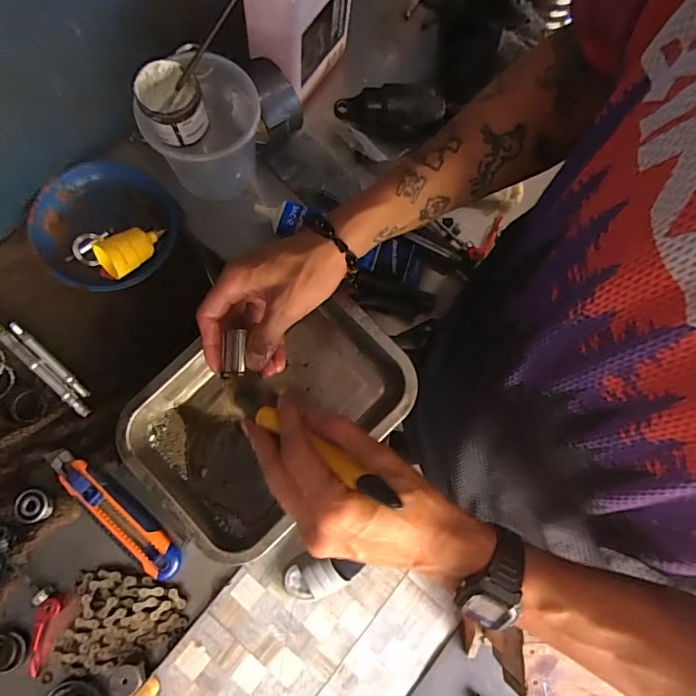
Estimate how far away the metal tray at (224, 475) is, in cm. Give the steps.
Opposite edges: (167, 510), (369, 315)
Physical size parallel to the image plane ≈ 26.6 cm
Apparent size = √((369 − 167)² + (510 − 315)²) = 281 px
Focal length ≈ 470 px
Depth = focal length × physical size / apparent size = 470 × 26.6 / 281 = 44.5 cm
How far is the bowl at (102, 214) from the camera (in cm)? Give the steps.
Opposite edges: (27, 225), (179, 225)
Physical size parallel to the image plane ≈ 16.0 cm
Apparent size = 179 − 27 = 152 px
Depth = focal length × physical size / apparent size = 470 × 16.0 / 152 = 49.5 cm
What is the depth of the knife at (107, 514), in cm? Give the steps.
Opposite edges: (58, 450), (177, 573)
Physical size parallel to the image plane ≈ 15.9 cm
Apparent size = √((177 − 58)² + (573 − 450)²) = 171 px
Depth = focal length × physical size / apparent size = 470 × 15.9 / 171 = 43.7 cm
